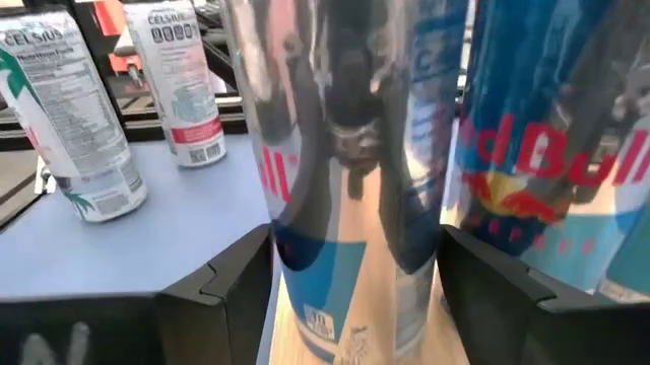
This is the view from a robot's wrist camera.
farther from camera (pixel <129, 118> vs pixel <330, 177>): pixel <129, 118>
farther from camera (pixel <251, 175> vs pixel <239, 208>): pixel <251, 175>
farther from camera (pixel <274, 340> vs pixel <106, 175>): pixel <106, 175>
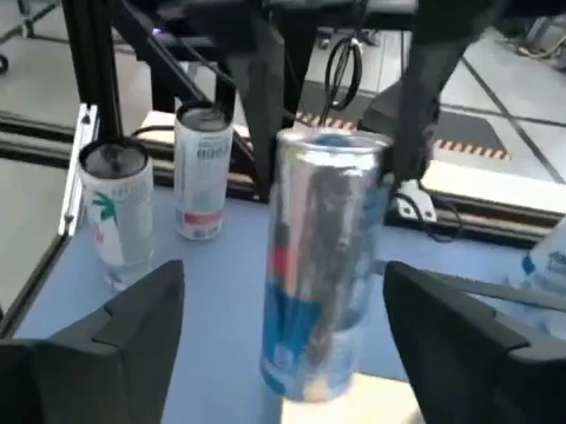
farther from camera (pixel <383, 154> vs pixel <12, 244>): pixel <12, 244>
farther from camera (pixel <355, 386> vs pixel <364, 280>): pixel <355, 386>
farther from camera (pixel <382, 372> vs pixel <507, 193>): pixel <507, 193>
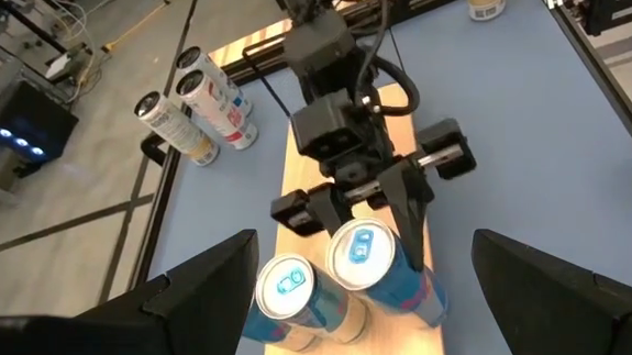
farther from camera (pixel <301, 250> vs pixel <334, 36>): pixel <301, 250>
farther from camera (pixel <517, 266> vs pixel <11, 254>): pixel <11, 254>
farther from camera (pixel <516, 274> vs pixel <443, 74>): pixel <443, 74>
